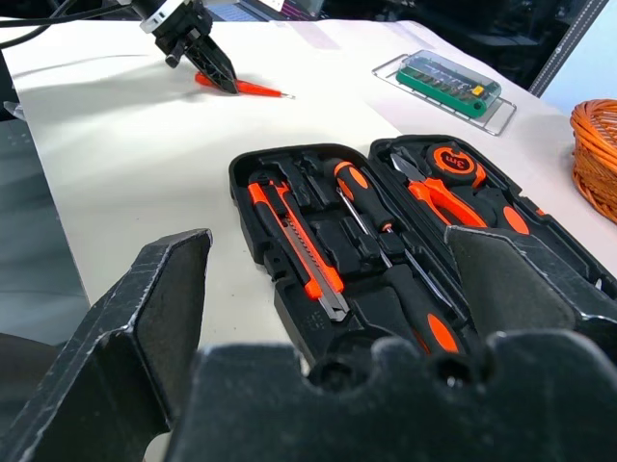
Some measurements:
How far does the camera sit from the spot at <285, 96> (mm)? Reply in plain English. Along the camera's viewing axis, the spot at <285, 96> is 480 mm out.
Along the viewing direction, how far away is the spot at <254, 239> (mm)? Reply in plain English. The spot at <254, 239> is at a depth of 284 mm.
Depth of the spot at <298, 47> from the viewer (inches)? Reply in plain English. The spot at <298, 47> sits 23.9 in from the camera.
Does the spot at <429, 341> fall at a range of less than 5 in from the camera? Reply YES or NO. NO
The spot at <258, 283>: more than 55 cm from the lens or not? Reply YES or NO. NO
